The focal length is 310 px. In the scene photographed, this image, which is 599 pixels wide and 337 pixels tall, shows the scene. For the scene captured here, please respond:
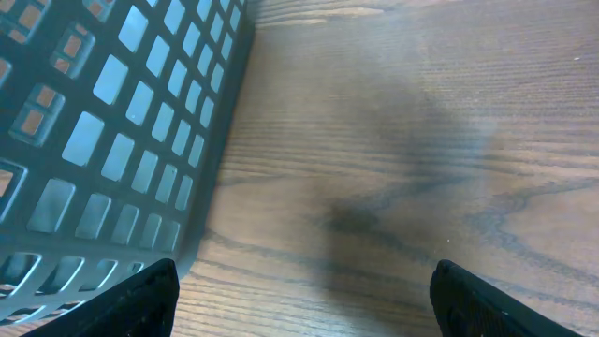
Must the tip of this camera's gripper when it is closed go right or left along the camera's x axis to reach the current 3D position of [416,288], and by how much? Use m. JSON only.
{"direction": "right", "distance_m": 0.078}

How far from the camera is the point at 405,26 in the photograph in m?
0.29

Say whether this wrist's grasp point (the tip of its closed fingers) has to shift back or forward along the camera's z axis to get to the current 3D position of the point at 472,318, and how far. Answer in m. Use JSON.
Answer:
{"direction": "back", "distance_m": 0.022}

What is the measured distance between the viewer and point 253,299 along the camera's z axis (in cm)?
23.1

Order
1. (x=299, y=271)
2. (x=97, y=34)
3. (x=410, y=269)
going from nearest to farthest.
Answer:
(x=97, y=34) → (x=410, y=269) → (x=299, y=271)

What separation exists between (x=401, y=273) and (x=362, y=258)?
28 mm

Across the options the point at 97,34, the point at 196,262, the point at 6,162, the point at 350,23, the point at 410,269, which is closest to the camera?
the point at 6,162

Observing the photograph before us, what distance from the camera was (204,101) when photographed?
0.24 m

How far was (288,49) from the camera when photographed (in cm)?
31.7

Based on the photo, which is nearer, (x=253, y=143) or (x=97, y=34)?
(x=97, y=34)

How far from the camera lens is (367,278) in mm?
214

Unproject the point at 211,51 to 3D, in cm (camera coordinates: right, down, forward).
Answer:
(-7.3, -9.5, 24.6)

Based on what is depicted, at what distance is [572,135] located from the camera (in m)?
0.21

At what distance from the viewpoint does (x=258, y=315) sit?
0.739 feet

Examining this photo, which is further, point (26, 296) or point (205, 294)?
point (205, 294)

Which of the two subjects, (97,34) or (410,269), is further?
(410,269)

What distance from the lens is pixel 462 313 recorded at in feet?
0.25

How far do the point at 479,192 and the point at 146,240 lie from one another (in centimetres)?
22.6

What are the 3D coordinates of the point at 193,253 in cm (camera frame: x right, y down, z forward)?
(-9.1, 7.1, 25.5)

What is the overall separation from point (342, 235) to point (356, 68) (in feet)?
0.51

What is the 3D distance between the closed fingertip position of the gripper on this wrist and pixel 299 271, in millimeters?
141

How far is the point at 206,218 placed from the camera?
269 mm

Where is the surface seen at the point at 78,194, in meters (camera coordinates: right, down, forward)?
(-0.104, 0.012, 0.140)

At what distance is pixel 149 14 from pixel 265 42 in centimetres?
16.6

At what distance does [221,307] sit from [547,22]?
13.75 inches

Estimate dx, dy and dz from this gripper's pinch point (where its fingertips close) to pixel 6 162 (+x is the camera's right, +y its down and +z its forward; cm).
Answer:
(-11.1, -3.6, 1.9)

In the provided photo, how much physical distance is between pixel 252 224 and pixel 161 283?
0.554 feet
